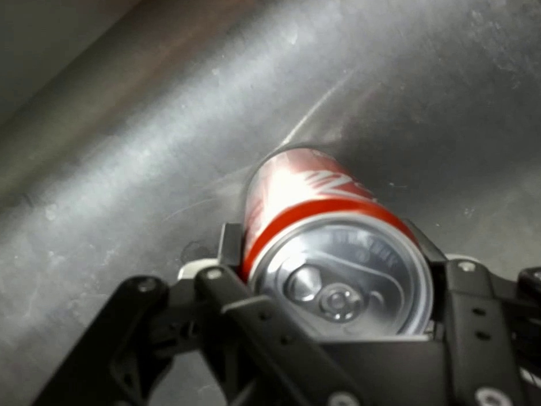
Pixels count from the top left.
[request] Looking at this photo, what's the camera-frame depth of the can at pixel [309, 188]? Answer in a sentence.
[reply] Looking through the camera, the can at pixel [309, 188] is about 148 mm away.
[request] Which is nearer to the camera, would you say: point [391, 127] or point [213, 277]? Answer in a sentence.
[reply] Out of point [391, 127] and point [213, 277], closest to the camera is point [213, 277].
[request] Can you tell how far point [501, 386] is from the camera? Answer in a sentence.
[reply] Looking through the camera, point [501, 386] is about 77 mm away.
